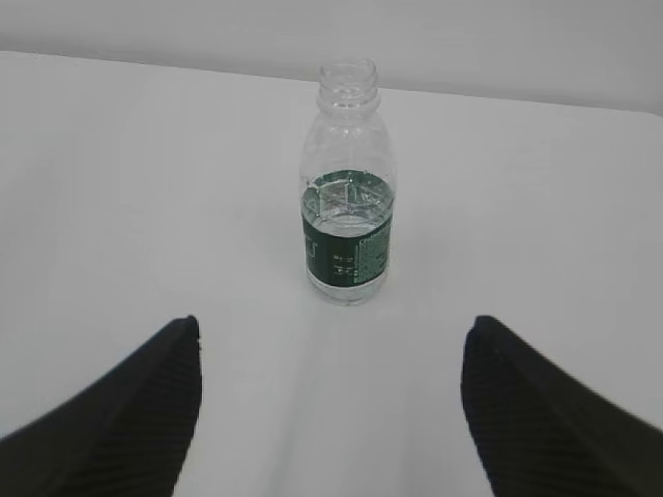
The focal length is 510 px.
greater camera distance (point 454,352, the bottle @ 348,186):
Point 454,352
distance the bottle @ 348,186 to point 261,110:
26.4 cm
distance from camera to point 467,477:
29.8 cm
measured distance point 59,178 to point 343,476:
36.6 cm
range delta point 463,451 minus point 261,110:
-22.0 cm
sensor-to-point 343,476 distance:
30.1 cm
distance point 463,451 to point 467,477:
1.4 cm
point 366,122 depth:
27.7 cm
